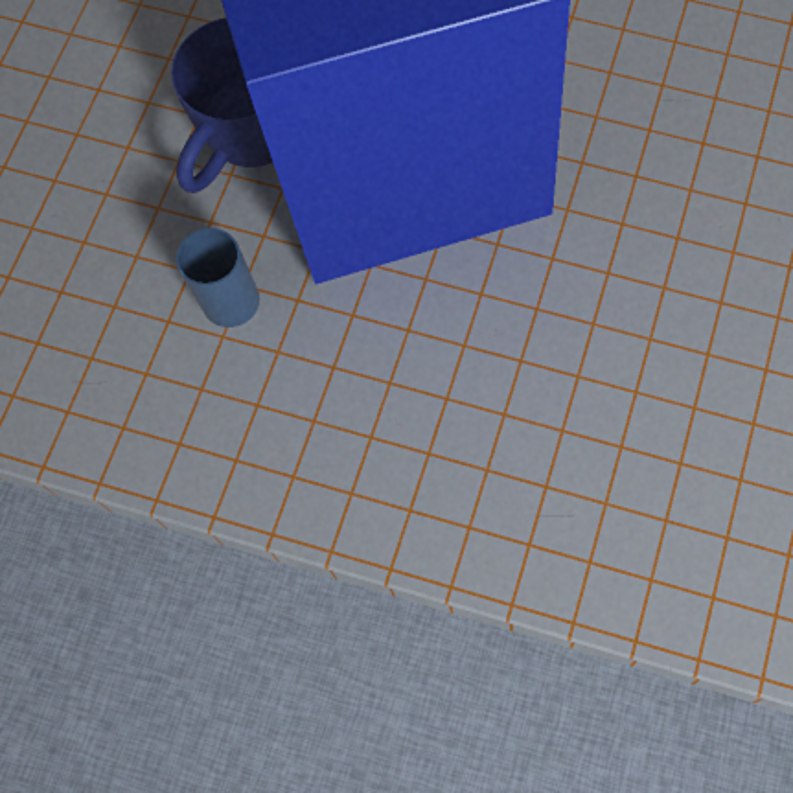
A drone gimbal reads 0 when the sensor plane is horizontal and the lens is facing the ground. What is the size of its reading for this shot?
around 21°
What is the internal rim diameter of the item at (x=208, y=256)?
around 3.4 centimeters
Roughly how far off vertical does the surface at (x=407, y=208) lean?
around 0°
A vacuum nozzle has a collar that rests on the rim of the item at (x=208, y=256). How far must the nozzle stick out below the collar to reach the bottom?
around 6.0 centimeters
